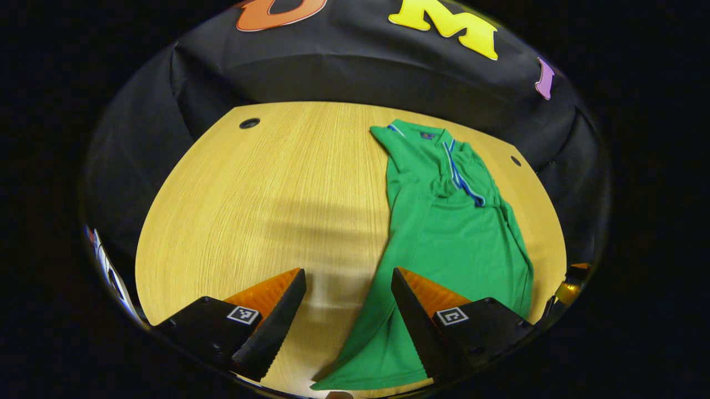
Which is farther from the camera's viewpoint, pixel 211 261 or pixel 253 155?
pixel 253 155

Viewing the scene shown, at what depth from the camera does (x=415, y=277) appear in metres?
0.125

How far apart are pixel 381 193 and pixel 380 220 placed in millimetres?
50

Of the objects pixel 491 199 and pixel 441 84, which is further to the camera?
pixel 441 84

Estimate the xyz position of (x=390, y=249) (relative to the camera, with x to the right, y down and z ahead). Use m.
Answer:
(0.045, 0.065, 0.208)

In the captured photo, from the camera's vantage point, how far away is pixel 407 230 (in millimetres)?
223

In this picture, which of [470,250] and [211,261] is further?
[470,250]

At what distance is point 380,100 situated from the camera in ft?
1.393

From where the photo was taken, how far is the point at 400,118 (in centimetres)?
42.0

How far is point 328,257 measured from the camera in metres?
0.202

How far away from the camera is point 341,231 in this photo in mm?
223

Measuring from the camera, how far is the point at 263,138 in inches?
12.90

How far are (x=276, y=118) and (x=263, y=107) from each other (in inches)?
4.50

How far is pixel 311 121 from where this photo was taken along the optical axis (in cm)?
37.6

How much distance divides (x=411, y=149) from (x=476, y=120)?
0.383m

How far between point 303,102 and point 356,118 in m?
0.184

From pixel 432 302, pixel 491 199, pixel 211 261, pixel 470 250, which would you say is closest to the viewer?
pixel 432 302

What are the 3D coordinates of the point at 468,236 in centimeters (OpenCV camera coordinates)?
(17.5, 5.8, 22.4)

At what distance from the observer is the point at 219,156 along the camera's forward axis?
28.8 cm

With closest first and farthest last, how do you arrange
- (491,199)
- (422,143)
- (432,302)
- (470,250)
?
(432,302)
(470,250)
(491,199)
(422,143)

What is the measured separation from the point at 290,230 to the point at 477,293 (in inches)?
11.10

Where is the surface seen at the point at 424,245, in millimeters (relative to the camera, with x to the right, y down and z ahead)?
(93, 63, 214)

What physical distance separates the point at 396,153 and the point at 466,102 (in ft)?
1.239
